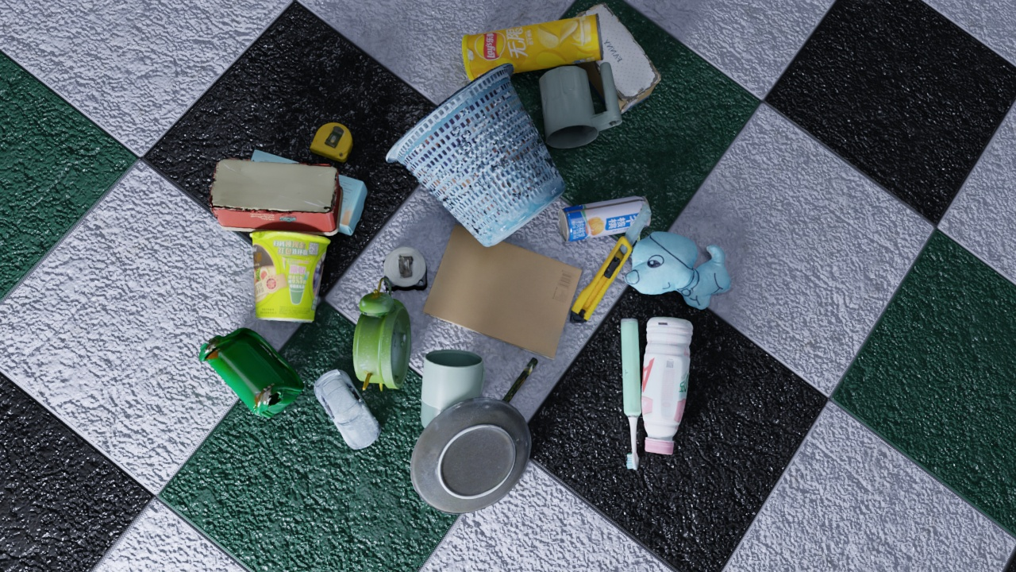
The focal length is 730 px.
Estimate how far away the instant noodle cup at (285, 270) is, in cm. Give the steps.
Edge pixels: (289, 231), (289, 321)
Physical size across the line of sight ≈ 12.8 cm
Size in the image = 321 - 231 = 90 px
Depth = focal length × physical size / size in the image = 730 × 12.8 / 90 = 103.8 cm
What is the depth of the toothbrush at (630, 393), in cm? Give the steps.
Edge pixels: (629, 318), (634, 470)
Physical size across the line of sight ≈ 22.7 cm
Size in the image = √((634 - 629)² + (470 - 318)²) = 152 px
Depth = focal length × physical size / size in the image = 730 × 22.7 / 152 = 109.0 cm
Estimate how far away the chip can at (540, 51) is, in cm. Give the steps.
Edge pixels: (462, 58), (599, 35)
Physical size across the line of sight ≈ 21.5 cm
Size in the image = √((599 - 462)² + (58 - 35)²) = 139 px
Depth = focal length × physical size / size in the image = 730 × 21.5 / 139 = 112.9 cm
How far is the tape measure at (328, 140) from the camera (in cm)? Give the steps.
Edge pixels: (315, 134), (352, 147)
Physical size across the line of sight ≈ 6.1 cm
Size in the image = √((352 - 315)² + (147 - 134)²) = 39 px
Depth = focal length × physical size / size in the image = 730 × 6.1 / 39 = 114.2 cm
